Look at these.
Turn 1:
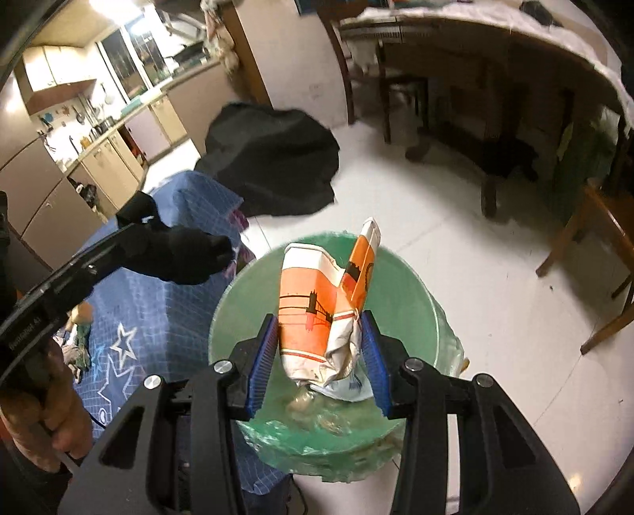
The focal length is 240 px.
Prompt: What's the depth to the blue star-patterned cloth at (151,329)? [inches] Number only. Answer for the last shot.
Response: 9.2

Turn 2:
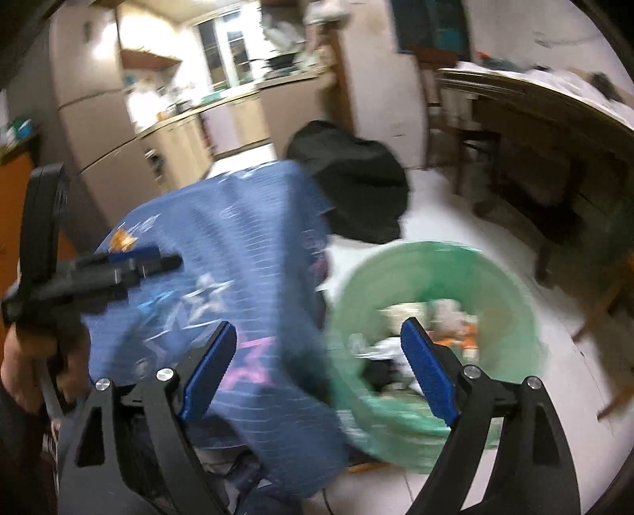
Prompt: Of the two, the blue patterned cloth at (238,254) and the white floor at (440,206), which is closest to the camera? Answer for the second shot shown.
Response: blue patterned cloth

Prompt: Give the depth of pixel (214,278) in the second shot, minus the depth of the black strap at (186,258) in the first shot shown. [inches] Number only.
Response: 6.3

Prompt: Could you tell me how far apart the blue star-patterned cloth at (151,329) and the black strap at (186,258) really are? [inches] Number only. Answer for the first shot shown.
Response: 7.3

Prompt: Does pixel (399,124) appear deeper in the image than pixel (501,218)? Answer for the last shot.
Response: Yes

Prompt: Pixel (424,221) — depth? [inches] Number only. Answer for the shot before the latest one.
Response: 34.5

